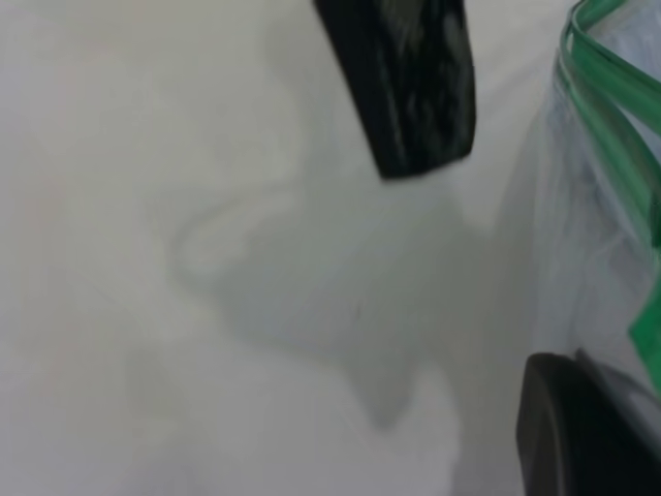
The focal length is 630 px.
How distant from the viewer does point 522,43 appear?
337 millimetres

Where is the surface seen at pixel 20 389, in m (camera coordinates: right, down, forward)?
(-0.142, 0.060, 0.287)

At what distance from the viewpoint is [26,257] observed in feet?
1.04

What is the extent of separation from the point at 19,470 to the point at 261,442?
4.13 inches

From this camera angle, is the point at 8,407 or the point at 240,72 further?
the point at 240,72

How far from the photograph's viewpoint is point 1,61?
38.2cm

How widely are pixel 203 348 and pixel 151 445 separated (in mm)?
45

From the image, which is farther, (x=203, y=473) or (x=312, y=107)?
(x=312, y=107)

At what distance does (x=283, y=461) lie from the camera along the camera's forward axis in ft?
0.84

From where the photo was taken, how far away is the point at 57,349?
29.3 centimetres

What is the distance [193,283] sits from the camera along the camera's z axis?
0.982ft

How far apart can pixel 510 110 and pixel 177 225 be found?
6.94 inches

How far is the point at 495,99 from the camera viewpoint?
323 millimetres

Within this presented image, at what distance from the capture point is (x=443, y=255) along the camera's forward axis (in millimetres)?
288

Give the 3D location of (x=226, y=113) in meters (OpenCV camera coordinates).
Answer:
(-0.060, -0.077, 0.343)

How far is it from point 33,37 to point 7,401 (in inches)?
8.86

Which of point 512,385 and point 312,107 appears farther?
point 312,107

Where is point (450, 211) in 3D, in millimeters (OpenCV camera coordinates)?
(53, -21, 298)

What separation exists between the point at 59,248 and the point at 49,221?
18mm

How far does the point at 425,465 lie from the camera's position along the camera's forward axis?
0.25 metres

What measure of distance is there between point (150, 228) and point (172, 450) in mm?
110
